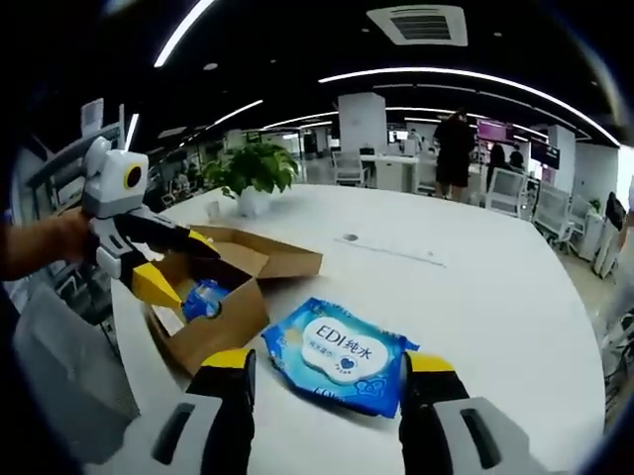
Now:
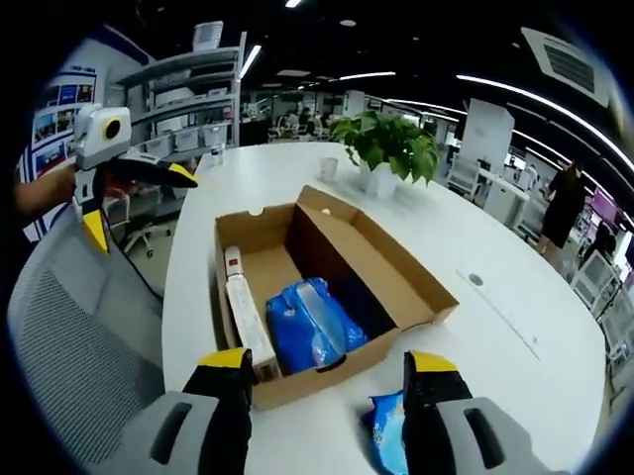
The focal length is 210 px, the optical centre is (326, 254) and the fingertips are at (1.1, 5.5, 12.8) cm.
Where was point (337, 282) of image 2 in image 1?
[227, 280]
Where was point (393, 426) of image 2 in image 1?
[289, 350]
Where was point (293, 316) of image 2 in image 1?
[195, 305]
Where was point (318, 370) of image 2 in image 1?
[207, 319]
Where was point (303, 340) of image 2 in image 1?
[202, 314]
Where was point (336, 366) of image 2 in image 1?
[219, 314]
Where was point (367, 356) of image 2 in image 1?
[245, 305]
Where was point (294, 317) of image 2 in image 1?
[196, 305]
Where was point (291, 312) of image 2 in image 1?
[194, 304]
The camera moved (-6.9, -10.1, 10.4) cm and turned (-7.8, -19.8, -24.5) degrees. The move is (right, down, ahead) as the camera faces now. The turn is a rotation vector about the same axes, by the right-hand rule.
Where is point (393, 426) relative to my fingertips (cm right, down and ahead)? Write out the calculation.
In image 1: (289, 350)
Lens distortion: too large to triangulate
Depth ≈ 15.2 cm
Right of the camera ≈ 6.8 cm
Down from the camera ≈ 17.5 cm
Offset = (right, down, depth) − fingertips = (6.8, 17.5, 15.2) − (1.1, 5.5, 12.8) = (5.7, 12.0, 2.4) cm
Between the fingers? no
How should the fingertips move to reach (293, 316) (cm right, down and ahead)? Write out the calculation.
In image 1: (195, 305)
Lens distortion: significant, but it mostly cancels in the depth
With the camera's turn undone = (195, 305) rotated by (7.8, 19.8, 24.5) degrees = (278, 235)
Shift in y = 235 − 316 = -81 px
Pixels from centre = 235 − 254 = -19 px
Depth = (focal length × move down − pixels from centre × move ahead) ÷ shift = (210 × (-10.1) − (-19) × 10.4) ÷ (-81) = (-2121 − (-197.6)) ÷ (-81) = -1923.4 ÷ (-81) = 23.7 cm
Right of the camera ≈ -3.9 cm
Down from the camera ≈ 7.3 cm
Offset = (right, down, depth) − fingertips = (-3.9, 7.3, 23.7) − (1.1, 5.5, 12.8) = (-5.0, 1.8, 10.9) cm
Between the fingers? no
